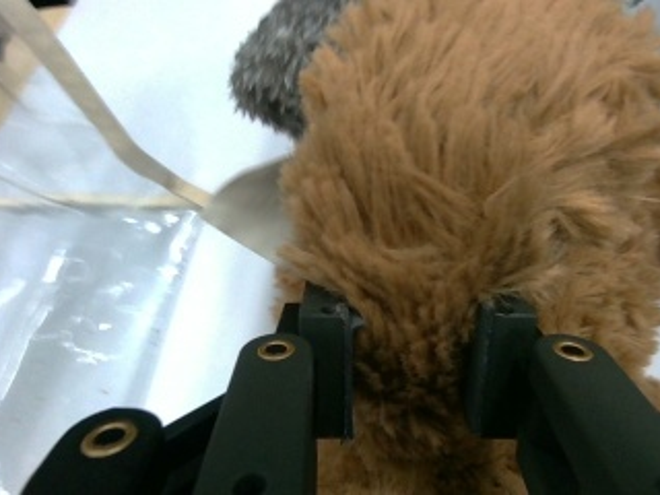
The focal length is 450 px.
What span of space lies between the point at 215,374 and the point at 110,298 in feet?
0.291

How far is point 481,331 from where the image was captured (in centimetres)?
8.0

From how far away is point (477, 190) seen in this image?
3.32 inches

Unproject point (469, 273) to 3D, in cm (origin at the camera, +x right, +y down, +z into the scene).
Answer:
(2.6, 0.5, 8.2)

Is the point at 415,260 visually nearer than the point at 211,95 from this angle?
Yes

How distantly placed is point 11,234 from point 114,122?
17.9 centimetres

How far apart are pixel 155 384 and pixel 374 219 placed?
0.678 ft

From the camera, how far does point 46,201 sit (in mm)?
323

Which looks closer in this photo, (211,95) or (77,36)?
(211,95)

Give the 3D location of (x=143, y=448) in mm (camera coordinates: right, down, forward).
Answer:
(-22, 24, 55)

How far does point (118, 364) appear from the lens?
0.845 feet

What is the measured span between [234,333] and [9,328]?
148mm

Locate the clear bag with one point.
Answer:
[46,256]

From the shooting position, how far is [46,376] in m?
0.264

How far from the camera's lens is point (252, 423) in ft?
0.183

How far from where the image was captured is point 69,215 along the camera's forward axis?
31.6 cm

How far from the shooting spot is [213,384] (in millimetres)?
240
